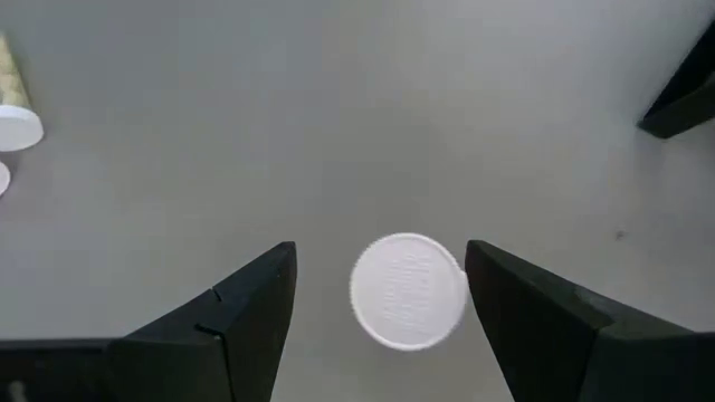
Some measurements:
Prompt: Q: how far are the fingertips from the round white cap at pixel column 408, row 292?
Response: 2.2 centimetres

